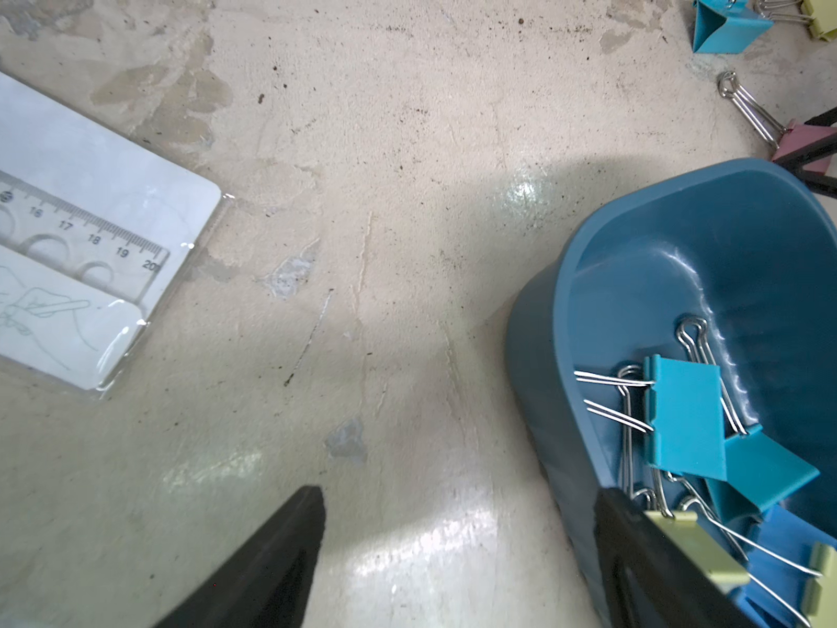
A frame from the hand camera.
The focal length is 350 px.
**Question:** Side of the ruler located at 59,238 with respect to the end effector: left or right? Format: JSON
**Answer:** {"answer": "left"}

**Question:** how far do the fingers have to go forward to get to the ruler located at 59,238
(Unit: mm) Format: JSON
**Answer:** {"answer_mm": 55}

